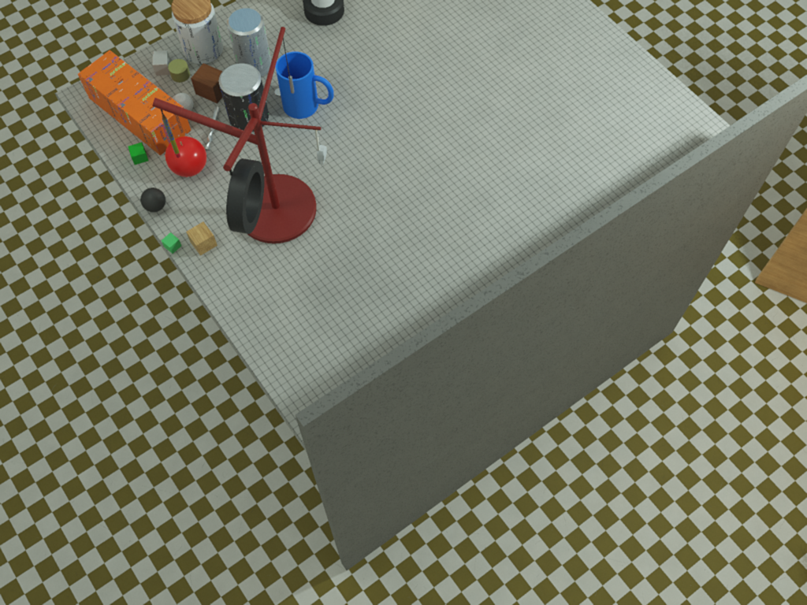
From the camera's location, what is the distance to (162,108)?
54.37 inches

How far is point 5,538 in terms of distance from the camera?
6.753ft

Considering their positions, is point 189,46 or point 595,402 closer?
point 189,46

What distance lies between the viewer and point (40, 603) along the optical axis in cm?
199.3

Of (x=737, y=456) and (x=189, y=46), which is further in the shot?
(x=737, y=456)

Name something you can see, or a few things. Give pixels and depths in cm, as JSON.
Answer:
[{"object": "block", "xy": [161, 62], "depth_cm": 171.2}, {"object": "mug", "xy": [303, 87], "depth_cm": 161.5}]

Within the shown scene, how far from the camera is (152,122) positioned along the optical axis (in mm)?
1600

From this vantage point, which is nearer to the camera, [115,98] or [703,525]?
[115,98]

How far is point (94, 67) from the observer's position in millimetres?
1658

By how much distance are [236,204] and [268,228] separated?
0.891 ft

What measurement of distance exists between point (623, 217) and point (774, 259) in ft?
3.535

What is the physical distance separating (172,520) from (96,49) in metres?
1.466

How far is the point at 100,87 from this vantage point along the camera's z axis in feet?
5.370

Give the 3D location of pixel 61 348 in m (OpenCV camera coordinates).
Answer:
(-0.854, 0.115, 2.273)

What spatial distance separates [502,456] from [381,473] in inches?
24.69

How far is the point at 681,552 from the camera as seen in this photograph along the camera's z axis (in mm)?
2040

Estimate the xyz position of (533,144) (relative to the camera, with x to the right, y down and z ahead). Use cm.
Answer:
(23.7, -28.9, 166.1)

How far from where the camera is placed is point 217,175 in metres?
1.632
